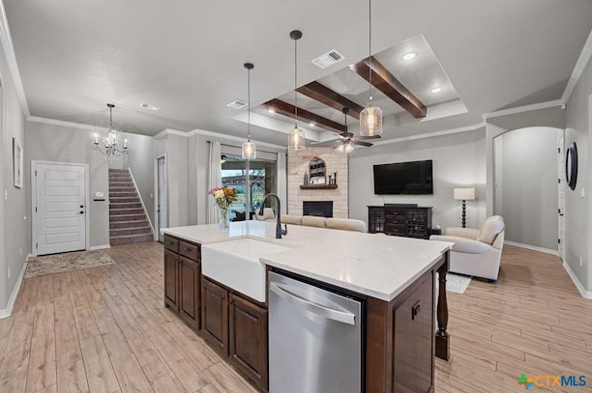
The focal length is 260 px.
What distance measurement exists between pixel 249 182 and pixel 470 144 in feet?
18.3

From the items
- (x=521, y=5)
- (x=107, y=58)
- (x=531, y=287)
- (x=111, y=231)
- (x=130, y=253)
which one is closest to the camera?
(x=521, y=5)

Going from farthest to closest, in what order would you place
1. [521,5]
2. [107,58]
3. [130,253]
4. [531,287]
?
[130,253] → [531,287] → [107,58] → [521,5]

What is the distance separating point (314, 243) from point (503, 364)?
1.71 meters

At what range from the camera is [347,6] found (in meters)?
2.16

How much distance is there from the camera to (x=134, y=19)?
2.30 m

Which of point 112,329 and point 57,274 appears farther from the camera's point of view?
point 57,274

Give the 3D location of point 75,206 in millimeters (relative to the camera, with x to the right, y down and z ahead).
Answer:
(-4952, 219, 5735)

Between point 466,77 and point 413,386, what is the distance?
373 cm

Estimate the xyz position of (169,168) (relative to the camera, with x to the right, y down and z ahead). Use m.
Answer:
(-3.07, -0.68, 6.24)

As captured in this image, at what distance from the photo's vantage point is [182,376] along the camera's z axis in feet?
6.23

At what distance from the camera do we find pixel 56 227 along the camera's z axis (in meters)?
5.45

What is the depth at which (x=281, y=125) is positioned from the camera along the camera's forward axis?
21.0 ft

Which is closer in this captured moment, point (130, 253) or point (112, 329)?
point (112, 329)

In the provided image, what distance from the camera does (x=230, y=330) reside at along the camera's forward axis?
1920 millimetres

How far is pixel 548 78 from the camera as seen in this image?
356cm

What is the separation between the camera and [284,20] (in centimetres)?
233

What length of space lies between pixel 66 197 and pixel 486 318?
7.67 meters

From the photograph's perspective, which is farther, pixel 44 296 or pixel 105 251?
pixel 105 251

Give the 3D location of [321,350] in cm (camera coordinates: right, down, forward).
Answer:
(13, 77, 132)

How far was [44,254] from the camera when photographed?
5315mm

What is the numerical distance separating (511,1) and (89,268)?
650 centimetres

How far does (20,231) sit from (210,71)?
13.7ft
